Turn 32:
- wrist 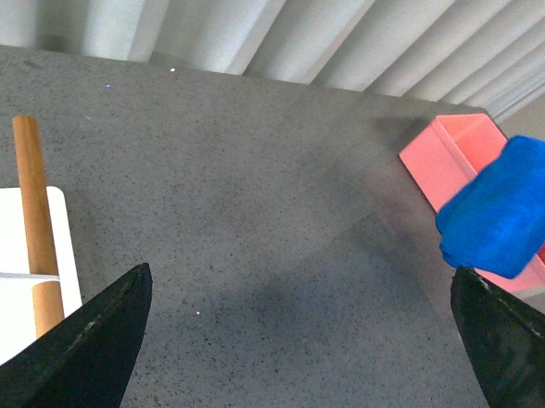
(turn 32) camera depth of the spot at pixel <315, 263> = 0.48 meters
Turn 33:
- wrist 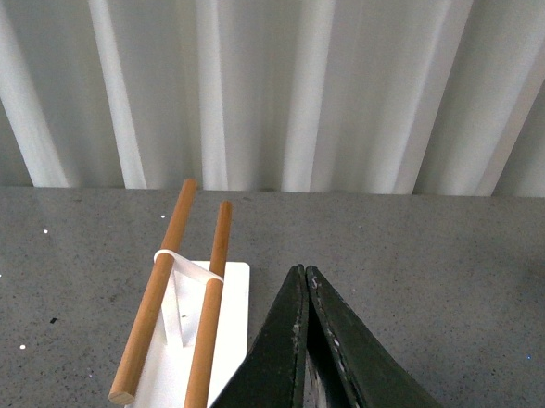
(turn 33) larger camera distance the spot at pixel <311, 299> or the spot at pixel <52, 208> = the spot at pixel <52, 208>
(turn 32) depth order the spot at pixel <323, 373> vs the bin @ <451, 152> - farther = the bin @ <451, 152>
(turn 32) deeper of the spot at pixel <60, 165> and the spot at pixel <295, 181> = the spot at pixel <295, 181>
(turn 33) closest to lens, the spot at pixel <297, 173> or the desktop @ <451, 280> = the desktop @ <451, 280>
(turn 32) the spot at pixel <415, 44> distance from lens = 0.73 meters
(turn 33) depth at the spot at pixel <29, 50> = 0.51 meters
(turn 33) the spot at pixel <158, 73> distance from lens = 0.55 meters
